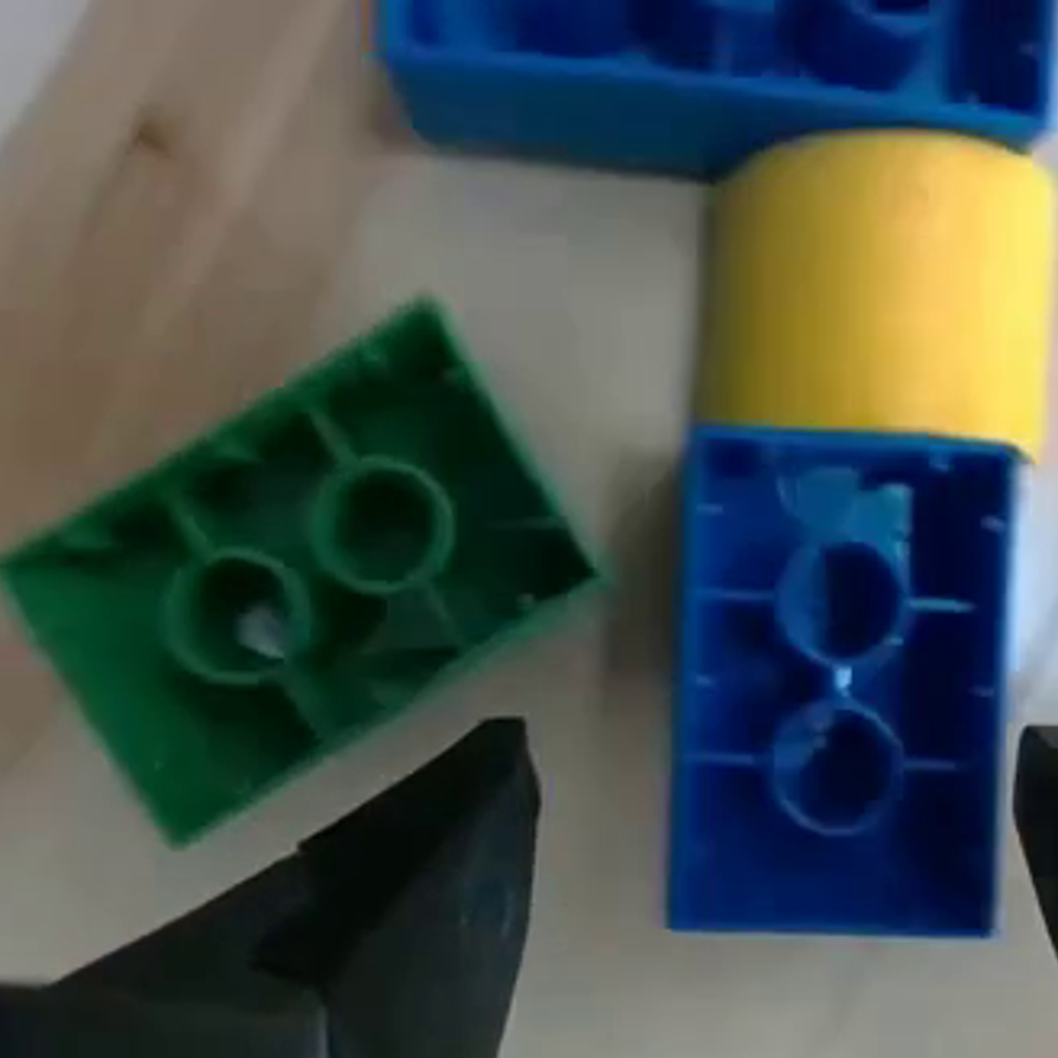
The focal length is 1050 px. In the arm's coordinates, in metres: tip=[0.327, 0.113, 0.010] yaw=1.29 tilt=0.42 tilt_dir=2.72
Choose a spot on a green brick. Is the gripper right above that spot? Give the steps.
Green brick: pixel (301, 562)
Where the gripper would land: (785, 764)
Offset right in the picture ≈ -0.049 m
Offset up in the picture ≈ 0.020 m
Picture right, in the arm's axes = (cos(yaw), sin(yaw)) = (cos(1.29), sin(1.29)) = (0.277, 0.961)
Picture up, in the arm's axes = (-sin(yaw), cos(yaw)) = (-0.961, 0.277)
Move = offset right × picture right + offset up × picture up = -0.049 × (0.277, 0.961) + 0.020 × (-0.961, 0.277) = (-0.033, -0.042) m
Target = tip + move = (0.327, 0.113) + (-0.033, -0.042) = (0.294, 0.071) m
Length of the move = √((-0.033)² + (-0.042)²) = 0.053 m
Lined up (within 0.02 m)? 0.053 ≥ 0.02, so no
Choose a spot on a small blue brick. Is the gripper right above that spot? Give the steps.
Small blue brick: pixel (840, 727)
Where the gripper would land: (785, 764)
Offset right in the picture ≈ 0.004 m
Offset up in the picture ≈ 0.004 m
Picture right, in the arm's axes = (cos(yaw), sin(yaw)) = (cos(1.29), sin(1.29)) = (0.277, 0.961)
Picture up, in the arm's axes = (-sin(yaw), cos(yaw)) = (-0.961, 0.277)
Move = offset right × picture right + offset up × picture up = 0.004 × (0.277, 0.961) + 0.004 × (-0.961, 0.277) = (-0.003, 0.005) m
Target = tip + move = (0.327, 0.113) + (-0.003, 0.005) = (0.324, 0.118) m
Length of the move = √((-0.003)² + 0.005²) = 0.006 m
Lined up (within 0.02 m)? 0.006 < 0.02, so yes
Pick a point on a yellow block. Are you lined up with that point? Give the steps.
Yellow block: pixel (882, 295)
Where the gripper would land: (785, 764)
Offset right in the picture ≈ 0.008 m
Offset up in the picture ≈ 0.046 m
Picture right, in the arm's axes = (cos(yaw), sin(yaw)) = (cos(1.29), sin(1.29)) = (0.277, 0.961)
Picture up, in the arm's axes = (-sin(yaw), cos(yaw)) = (-0.961, 0.277)
Move = offset right × picture right + offset up × picture up = 0.008 × (0.277, 0.961) + 0.046 × (-0.961, 0.277) = (-0.042, 0.020) m
Target = tip + move = (0.327, 0.113) + (-0.042, 0.020) = (0.285, 0.133) m
Length of the move = √((-0.042)² + 0.020²) = 0.047 m
Lined up (within 0.02 m)? 0.047 ≥ 0.02, so no
